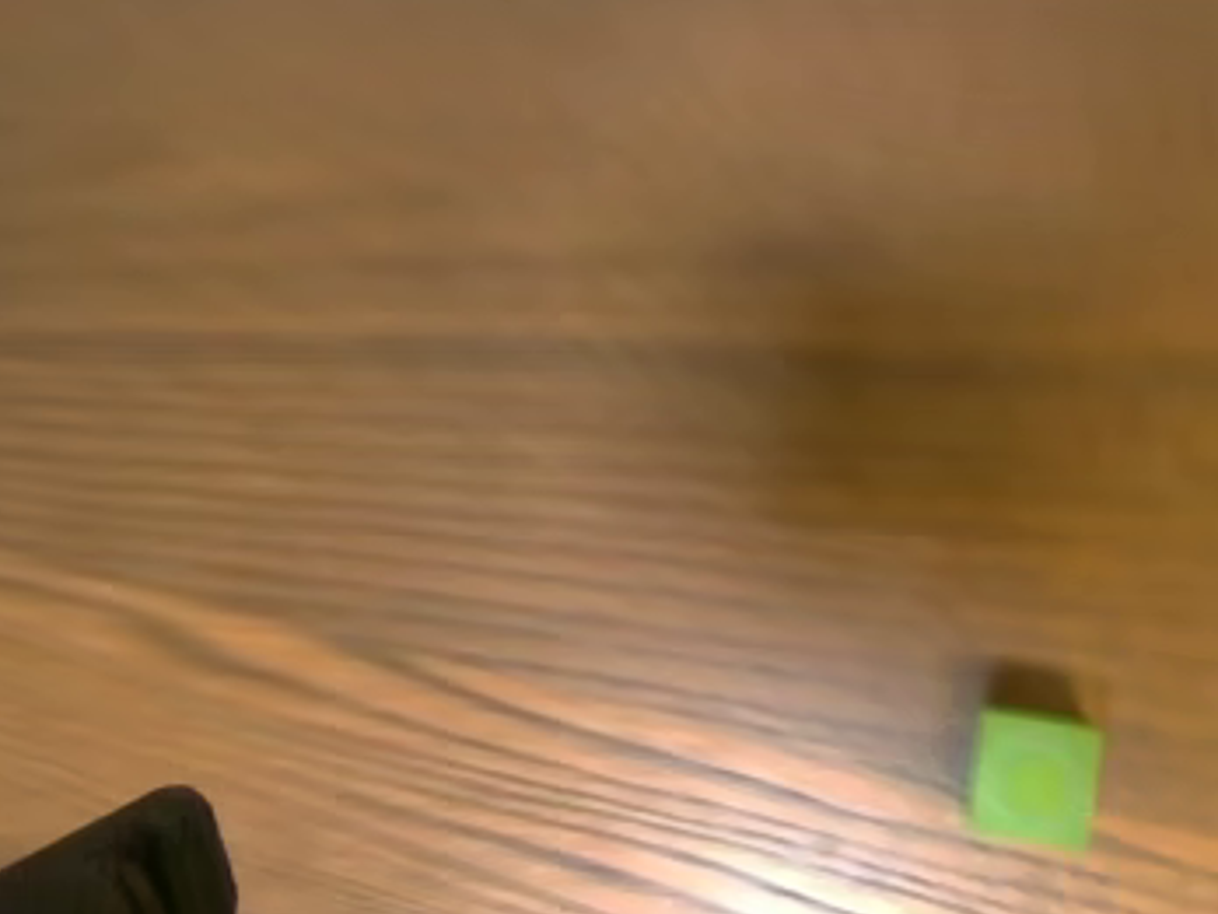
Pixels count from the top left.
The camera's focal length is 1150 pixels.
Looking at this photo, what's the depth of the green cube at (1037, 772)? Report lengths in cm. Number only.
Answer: 26.0
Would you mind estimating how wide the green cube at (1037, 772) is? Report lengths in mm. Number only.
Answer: 28
